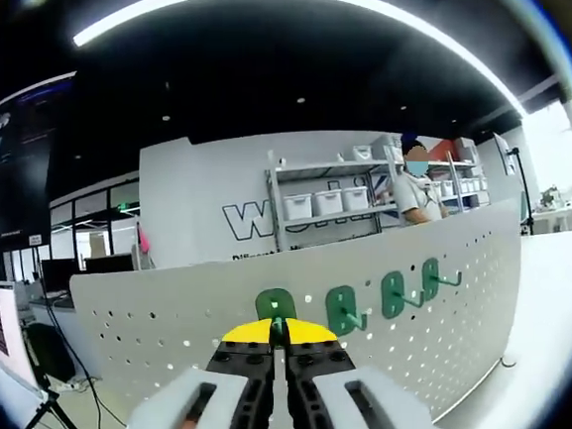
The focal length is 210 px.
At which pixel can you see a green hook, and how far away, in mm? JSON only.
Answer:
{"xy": [276, 304], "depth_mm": 121}

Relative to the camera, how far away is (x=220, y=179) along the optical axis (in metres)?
2.646

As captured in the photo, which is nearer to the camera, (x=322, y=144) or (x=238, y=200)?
(x=238, y=200)

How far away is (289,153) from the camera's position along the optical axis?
285.4 cm

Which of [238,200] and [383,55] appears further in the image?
[238,200]

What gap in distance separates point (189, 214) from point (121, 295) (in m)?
2.504

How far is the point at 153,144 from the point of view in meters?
2.436

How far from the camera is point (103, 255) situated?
8.589 feet

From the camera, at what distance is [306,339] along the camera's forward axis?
0.078m

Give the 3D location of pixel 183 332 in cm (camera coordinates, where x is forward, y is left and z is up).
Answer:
(13.5, 8.1, -9.4)

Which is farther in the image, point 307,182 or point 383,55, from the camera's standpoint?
point 307,182

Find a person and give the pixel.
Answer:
[414,190]

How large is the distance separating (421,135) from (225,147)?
11.861 ft

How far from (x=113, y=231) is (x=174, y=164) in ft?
5.851

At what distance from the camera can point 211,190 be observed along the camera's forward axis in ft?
8.532

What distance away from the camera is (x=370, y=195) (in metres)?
3.057

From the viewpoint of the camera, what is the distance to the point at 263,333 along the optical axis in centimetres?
8.6

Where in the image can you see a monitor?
(1, 324)

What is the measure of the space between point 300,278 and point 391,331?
0.106 metres

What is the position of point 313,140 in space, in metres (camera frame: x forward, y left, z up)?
(2.940, -0.414, 1.091)
